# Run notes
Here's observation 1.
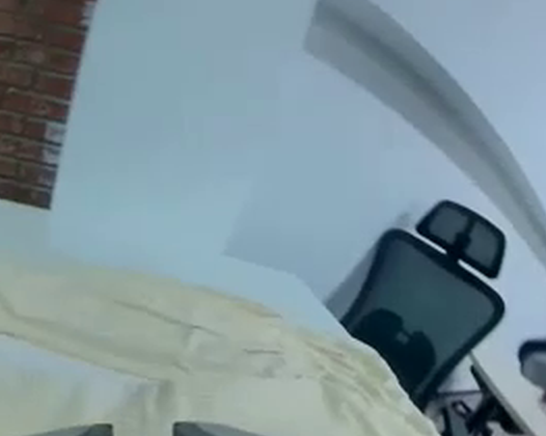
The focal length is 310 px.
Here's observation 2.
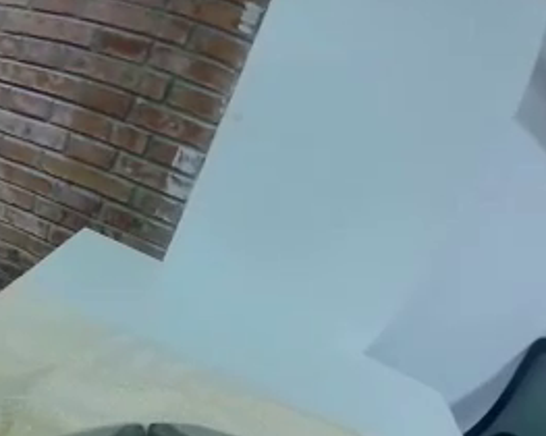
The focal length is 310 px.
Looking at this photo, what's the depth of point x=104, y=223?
0.662 metres
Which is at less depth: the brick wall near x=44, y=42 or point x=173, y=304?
Point x=173, y=304
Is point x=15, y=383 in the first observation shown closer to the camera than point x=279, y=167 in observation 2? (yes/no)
Yes
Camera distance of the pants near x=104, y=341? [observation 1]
0.288 metres
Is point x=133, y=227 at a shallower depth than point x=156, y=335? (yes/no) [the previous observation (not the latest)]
No
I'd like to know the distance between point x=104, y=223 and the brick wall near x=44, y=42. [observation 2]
0.440 metres
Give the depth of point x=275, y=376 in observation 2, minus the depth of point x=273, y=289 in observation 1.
-0.328 metres
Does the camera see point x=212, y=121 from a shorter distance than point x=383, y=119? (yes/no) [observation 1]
Yes
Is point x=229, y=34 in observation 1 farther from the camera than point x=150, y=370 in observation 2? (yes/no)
Yes
